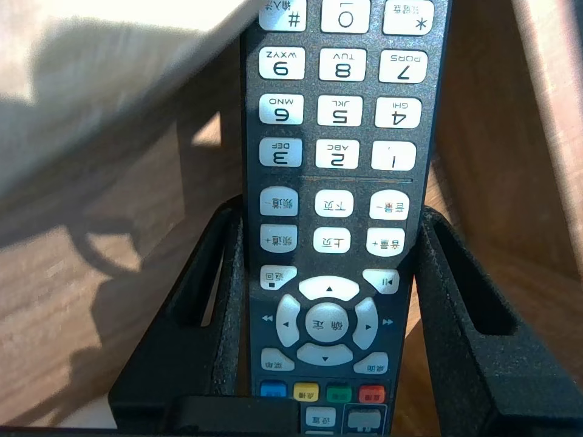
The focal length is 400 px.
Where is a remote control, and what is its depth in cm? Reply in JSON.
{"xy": [343, 55], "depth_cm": 8.5}
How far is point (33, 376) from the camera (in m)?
0.16
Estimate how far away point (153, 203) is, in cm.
15.4
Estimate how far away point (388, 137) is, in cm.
9.0
